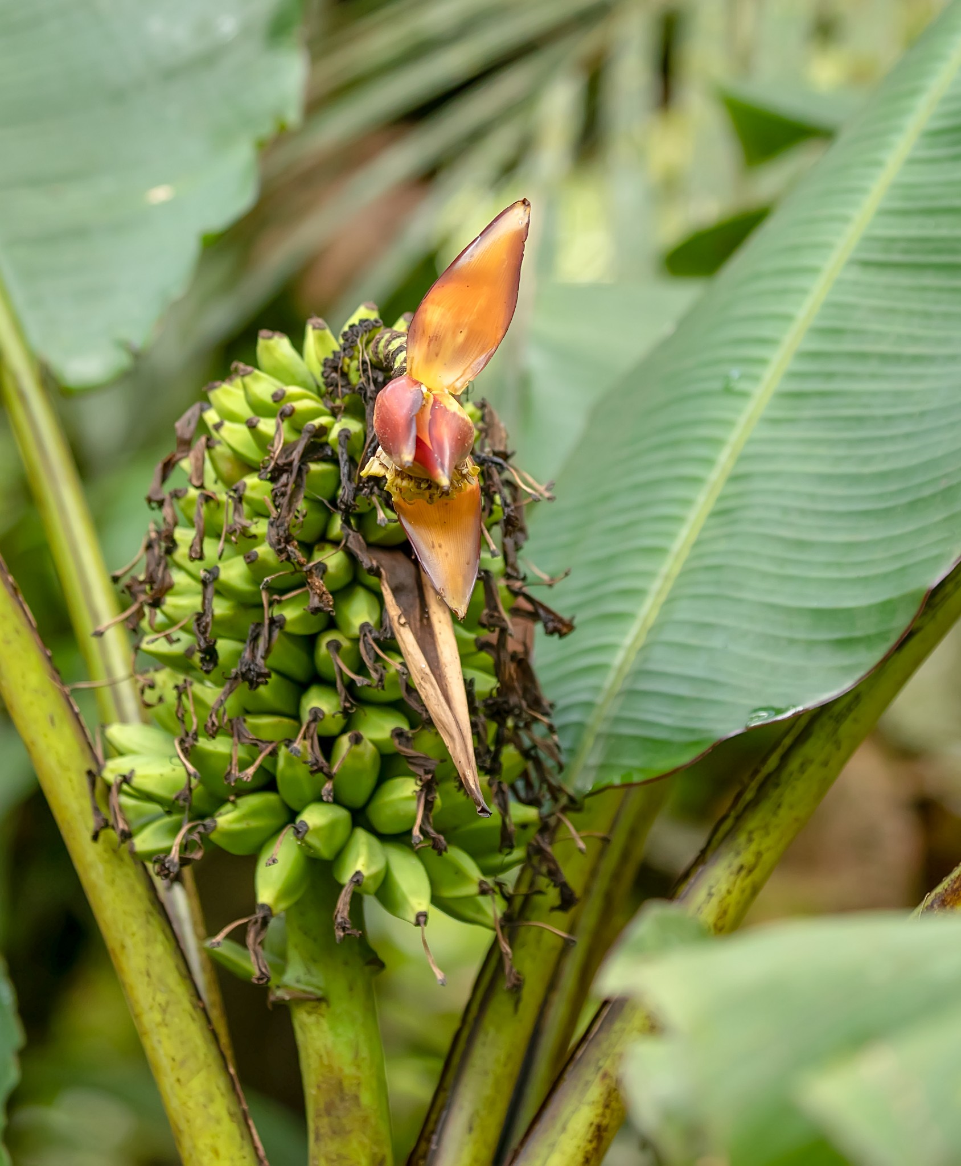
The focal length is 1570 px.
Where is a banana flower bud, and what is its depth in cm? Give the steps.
Position in the image: (436, 408)
Endpoints: (440, 594), (506, 209)
Size in pixels = √((506 − 440)² + (594 − 209)²) = 391 px
Actual size ≈ 18.5 cm
Depth = focal length × actual size / size in pixels = 1570 × 18.5 / 391 = 74.3 cm
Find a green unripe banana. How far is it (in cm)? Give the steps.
Position in the image: (223, 611)
Endpoints: (163, 603), (261, 618)
Size in pixels = √((261 − 163)² + (618 − 603)²) = 99 px
Actual size ≈ 5.3 cm
Depth = focal length × actual size / size in pixels = 1570 × 5.3 / 99 = 84.1 cm
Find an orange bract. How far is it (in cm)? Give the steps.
Position in the image: (470, 306)
Endpoints: (426, 385), (526, 201)
Size in pixels = √((526 − 426)² + (385 − 201)²) = 209 px
Actual size ≈ 10.0 cm
Depth = focal length × actual size / size in pixels = 1570 × 10.0 / 209 = 75.1 cm
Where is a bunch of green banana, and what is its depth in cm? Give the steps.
Position in the image: (308, 659)
Endpoints: (261, 332), (345, 925)
Size in pixels = √((345 − 261)² + (925 − 332)²) = 599 px
Actual size ≈ 31.5 cm
Depth = focal length × actual size / size in pixels = 1570 × 31.5 / 599 = 82.6 cm
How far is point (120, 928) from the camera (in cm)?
87.6
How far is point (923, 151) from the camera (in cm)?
101.8
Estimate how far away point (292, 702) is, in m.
0.84
